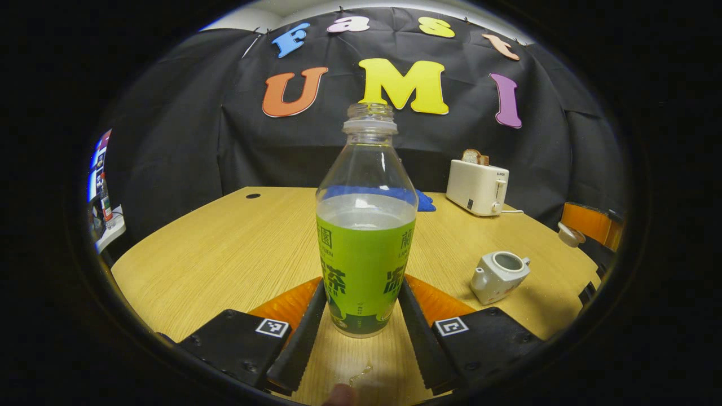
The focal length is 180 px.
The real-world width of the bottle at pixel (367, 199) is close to 51 mm.
